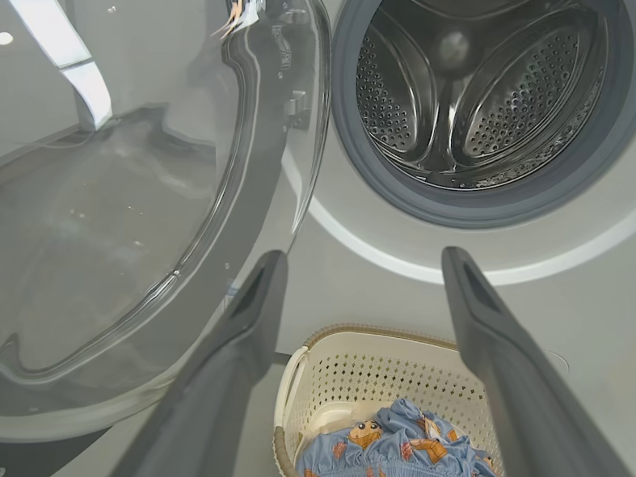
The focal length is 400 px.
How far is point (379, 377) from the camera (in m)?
0.490
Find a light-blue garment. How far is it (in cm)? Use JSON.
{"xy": [406, 445], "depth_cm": 39.1}
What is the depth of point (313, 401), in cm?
47.6
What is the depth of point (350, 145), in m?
0.367
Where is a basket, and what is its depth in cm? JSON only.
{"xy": [362, 366], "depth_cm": 48.7}
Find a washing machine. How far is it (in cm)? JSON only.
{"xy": [560, 166], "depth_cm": 39.3}
